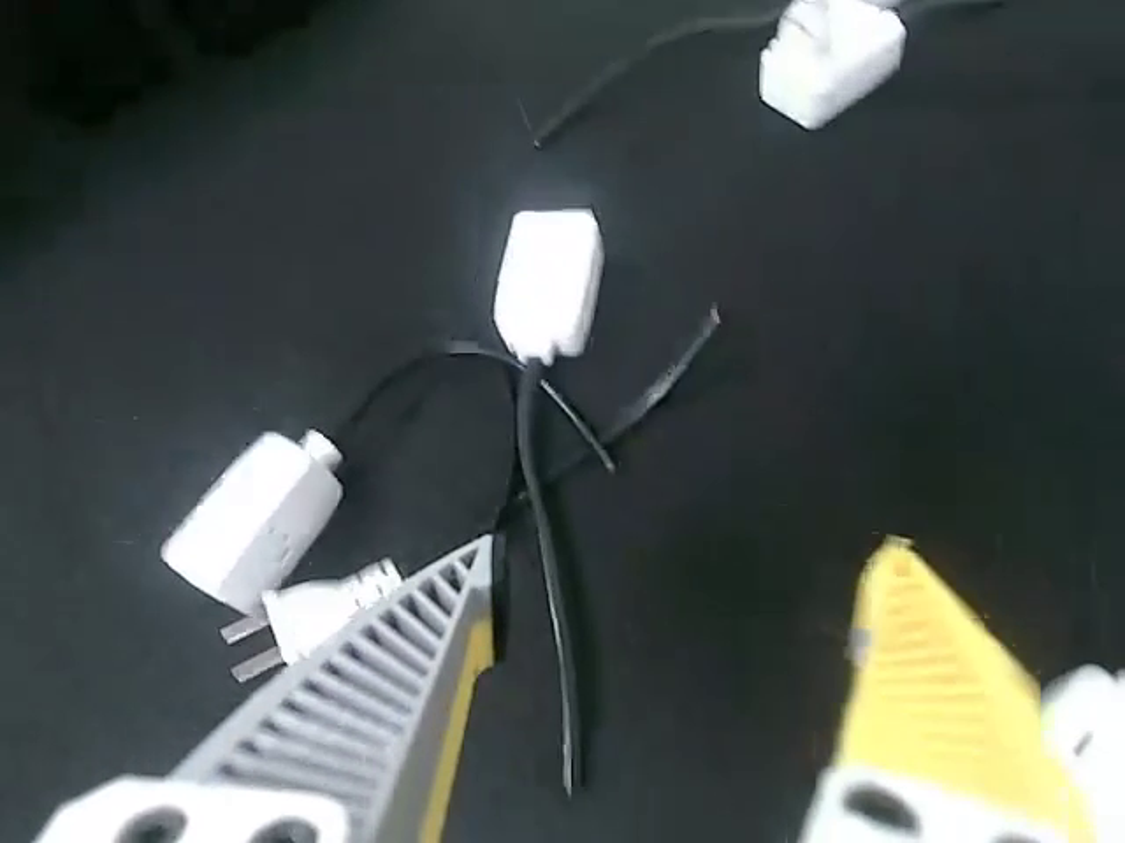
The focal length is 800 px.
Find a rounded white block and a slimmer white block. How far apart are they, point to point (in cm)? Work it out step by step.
Rounded white block: at (257, 518), depth ~ 22.5 cm
Slimmer white block: at (549, 280), depth ~ 24.7 cm
Offset in the image plane ~ 10.8 cm
Depth offset = 24.7 - 22.5 = 2.2 cm
Total distance = sqrt(offset in the image plane**2 + depth offset**2) = sqrt(10.8**2 + 2.2**2) = 11.0 cm
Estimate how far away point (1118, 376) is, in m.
0.21
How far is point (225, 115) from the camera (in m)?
0.32
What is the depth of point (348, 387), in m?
0.26
